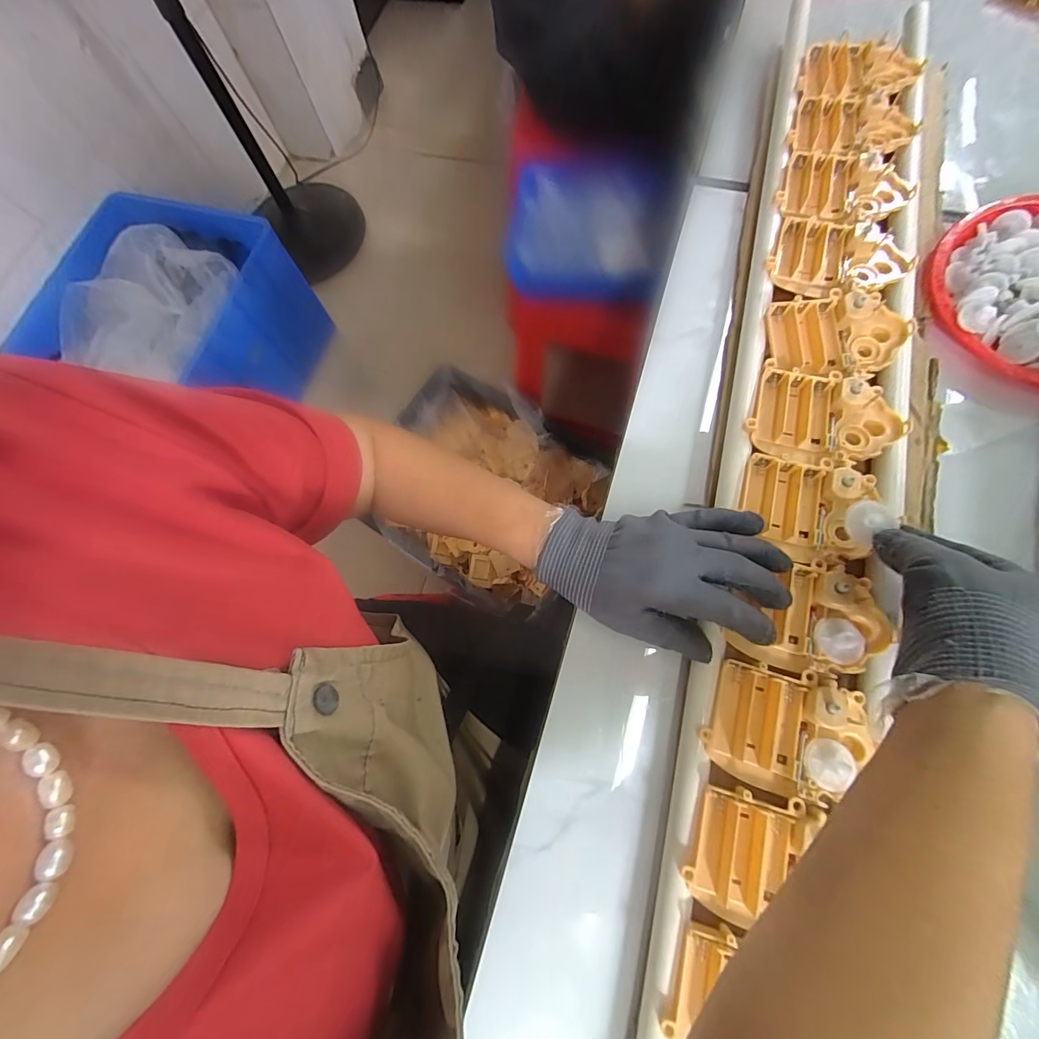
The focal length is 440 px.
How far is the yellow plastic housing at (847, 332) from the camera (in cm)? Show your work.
Edge pixels: (765, 330), (912, 330)
Actual size ≈ 11.2 cm
Apparent size = 912 - 765 = 147 px
Depth = focal length × actual size / apparent size = 440 × 11.2 / 147 = 33.5 cm
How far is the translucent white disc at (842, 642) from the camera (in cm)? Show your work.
Edge pixels: (813, 642), (866, 642)
Actual size ≈ 3.4 cm
Apparent size = 866 - 813 = 53 px
Depth = focal length × actual size / apparent size = 440 × 3.4 / 53 = 28.2 cm
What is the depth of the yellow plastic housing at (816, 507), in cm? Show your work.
Edge pixels: (743, 476), (877, 497)
Actual size ≈ 9.4 cm
Apparent size = √((877 - 743)² + (497 - 476)²) = 136 px
Depth = focal length × actual size / apparent size = 440 × 9.4 / 136 = 30.4 cm
